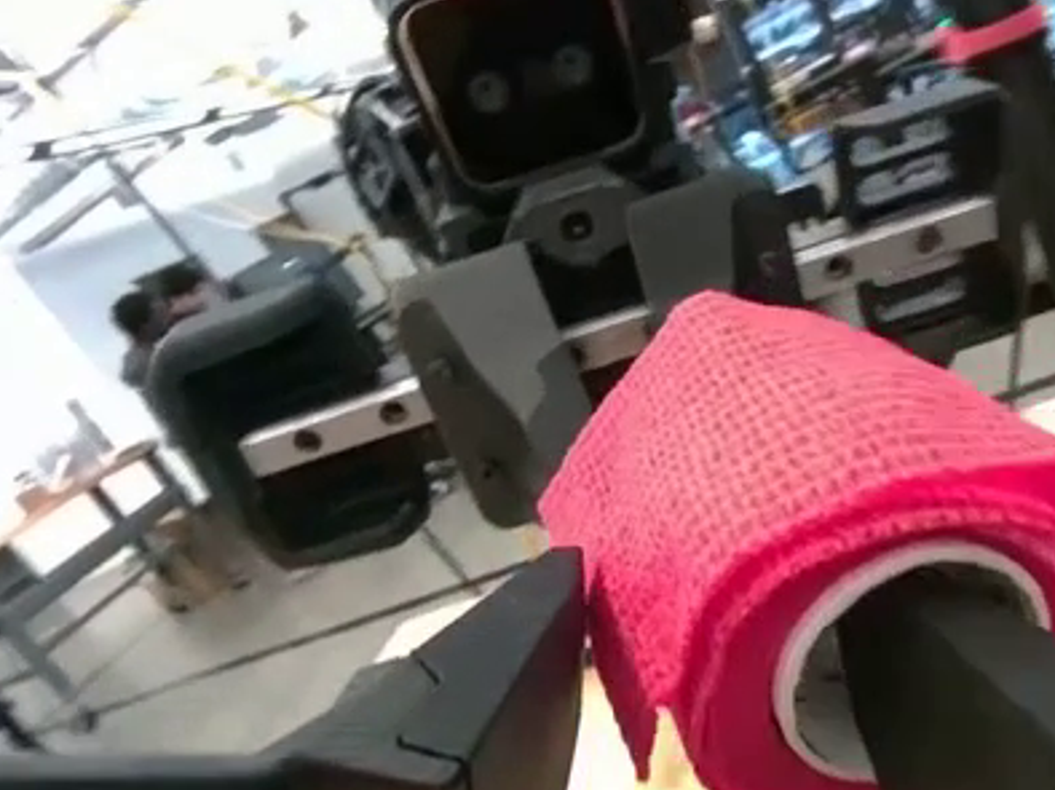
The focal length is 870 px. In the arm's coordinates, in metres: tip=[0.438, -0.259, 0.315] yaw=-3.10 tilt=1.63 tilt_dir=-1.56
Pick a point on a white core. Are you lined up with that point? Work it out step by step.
White core: pixel (828, 670)
Where the gripper would land, going straight down: (721, 582)
Offset right in the image ≈ 0.008 m
Offset up in the image ≈ -0.018 m
Image right, in the arm's axes = (cos(yaw), sin(yaw)) = (cos(-3.10), sin(-3.10)) = (-0.999, -0.042)
Image up, in the arm's axes = (-sin(yaw), cos(yaw)) = (0.042, -0.999)
Move = offset right × image right + offset up × image up = 0.008 × (-0.999, -0.042) + (-0.018) × (0.042, -0.999) = (-0.009, 0.018) m
New position = tip + move = (0.438, -0.259) + (-0.009, 0.018) = (0.429, -0.241) m
Length of the move = √((-0.009)² + 0.018²) = 0.02012 m
Lined up (within 0.02 m)? 0.02012 ≥ 0.02, so no
